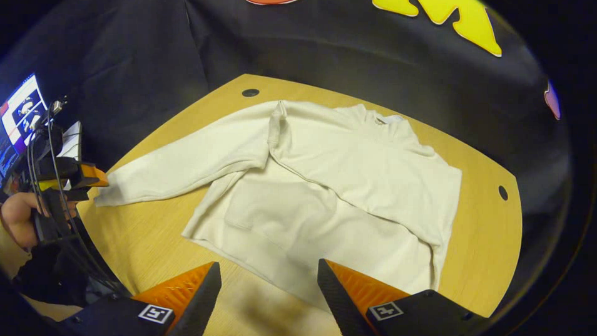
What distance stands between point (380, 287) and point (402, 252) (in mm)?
208

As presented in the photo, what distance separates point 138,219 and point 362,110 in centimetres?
61.7

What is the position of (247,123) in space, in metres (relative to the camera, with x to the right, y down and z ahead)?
(-0.122, -0.124, 0.471)

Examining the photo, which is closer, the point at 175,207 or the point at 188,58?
the point at 175,207

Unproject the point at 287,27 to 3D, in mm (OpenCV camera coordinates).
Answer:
(-13, -504, 495)

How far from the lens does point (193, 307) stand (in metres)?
0.07

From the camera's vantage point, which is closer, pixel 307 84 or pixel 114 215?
pixel 114 215

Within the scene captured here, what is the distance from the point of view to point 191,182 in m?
0.34

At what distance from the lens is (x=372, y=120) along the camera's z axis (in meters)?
0.51

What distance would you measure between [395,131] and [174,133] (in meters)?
0.59

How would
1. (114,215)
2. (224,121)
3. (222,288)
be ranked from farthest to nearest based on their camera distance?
(224,121)
(114,215)
(222,288)

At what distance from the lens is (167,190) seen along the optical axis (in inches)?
12.87

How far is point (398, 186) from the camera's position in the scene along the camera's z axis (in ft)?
1.15

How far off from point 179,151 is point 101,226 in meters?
0.28

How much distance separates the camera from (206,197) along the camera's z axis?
11.89 inches

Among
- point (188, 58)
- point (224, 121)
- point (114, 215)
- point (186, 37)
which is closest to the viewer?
point (114, 215)

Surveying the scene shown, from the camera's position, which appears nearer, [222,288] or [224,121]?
[222,288]

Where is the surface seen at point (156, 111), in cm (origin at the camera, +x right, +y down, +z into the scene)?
(-66.1, -31.9, 75.1)

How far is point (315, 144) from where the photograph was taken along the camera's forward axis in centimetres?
43.1

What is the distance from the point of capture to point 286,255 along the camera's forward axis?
9.88 inches

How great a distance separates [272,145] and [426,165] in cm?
34.7

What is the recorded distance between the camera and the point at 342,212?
0.31 m

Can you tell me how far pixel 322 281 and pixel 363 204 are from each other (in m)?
0.22
